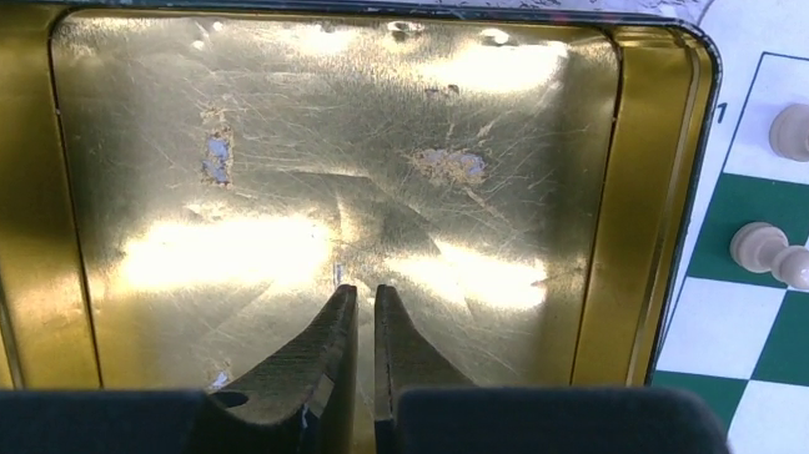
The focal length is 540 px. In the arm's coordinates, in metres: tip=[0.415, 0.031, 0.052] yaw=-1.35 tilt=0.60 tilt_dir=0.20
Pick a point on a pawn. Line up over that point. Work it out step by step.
Pawn: pixel (760, 252)
Where the gripper would land: (369, 262)
Offset right in the image ≈ 0.125 m
Offset up in the image ≈ 0.006 m
Image right, in the arm's axes = (cos(yaw), sin(yaw)) = (cos(-1.35), sin(-1.35)) = (0.219, -0.976)
Image up, in the arm's axes = (-sin(yaw), cos(yaw)) = (0.976, 0.219)
Move = offset right × image right + offset up × image up = 0.125 × (0.219, -0.976) + 0.006 × (0.976, 0.219) = (0.033, -0.121) m
Goal = tip + move = (0.415, 0.031) + (0.033, -0.121) = (0.448, -0.090) m
Length of the move = √(0.033² + (-0.121)²) = 0.125 m
Lined up before moving (within 0.02 m)? 0.125 ≥ 0.02, so no
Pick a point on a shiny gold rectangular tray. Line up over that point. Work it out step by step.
Shiny gold rectangular tray: pixel (217, 154)
Where the gripper would land: (369, 262)
Offset right in the image ≈ -0.046 m
Offset up in the image ≈ 0.036 m
Image right, in the arm's axes = (cos(yaw), sin(yaw)) = (cos(-1.35), sin(-1.35)) = (0.219, -0.976)
Image up, in the arm's axes = (-sin(yaw), cos(yaw)) = (0.976, 0.219)
Move = offset right × image right + offset up × image up = -0.046 × (0.219, -0.976) + 0.036 × (0.976, 0.219) = (0.025, 0.053) m
Goal = tip + move = (0.415, 0.031) + (0.025, 0.053) = (0.440, 0.084) m
Length of the move = √(0.025² + 0.053²) = 0.059 m
Lined up before moving (within 0.02 m)? 0.059 ≥ 0.02, so no
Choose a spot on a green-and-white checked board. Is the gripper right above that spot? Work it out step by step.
Green-and-white checked board: pixel (798, 359)
Where the gripper would land: (369, 262)
Offset right in the image ≈ 0.156 m
Offset up in the image ≈ -0.040 m
Image right, in the arm's axes = (cos(yaw), sin(yaw)) = (cos(-1.35), sin(-1.35)) = (0.219, -0.976)
Image up, in the arm's axes = (-sin(yaw), cos(yaw)) = (0.976, 0.219)
Move = offset right × image right + offset up × image up = 0.156 × (0.219, -0.976) + (-0.040) × (0.976, 0.219) = (-0.005, -0.161) m
Goal = tip + move = (0.415, 0.031) + (-0.005, -0.161) = (0.410, -0.130) m
Length of the move = √((-0.005)² + (-0.161)²) = 0.161 m
Lined up (within 0.02 m)? 0.161 ≥ 0.02, so no
